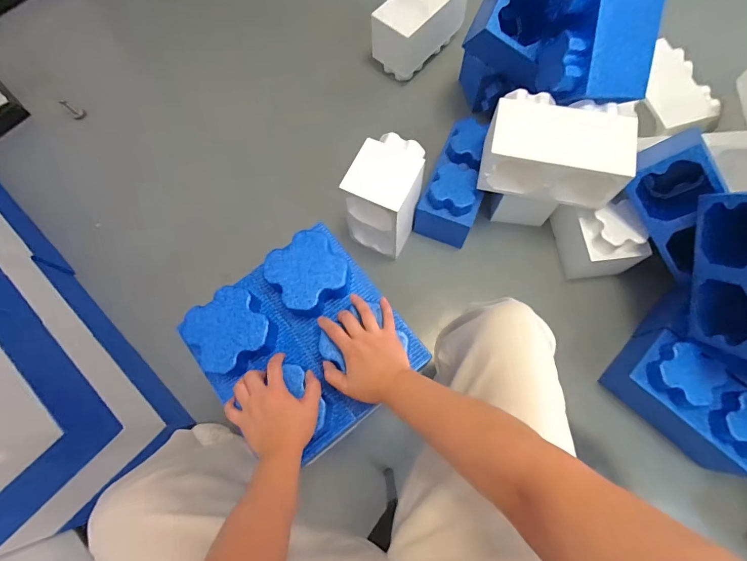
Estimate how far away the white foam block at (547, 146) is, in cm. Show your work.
Opposite edges: (484, 142), (636, 168)
True span ≈ 36.5 cm
Span in the image = √((636 − 484)² + (168 − 142)²) = 154 px
Focal length ≈ 390 px
Distance = focal length × true span ÷ span in the image = 390 × 36.5 ÷ 154 = 92.4 cm
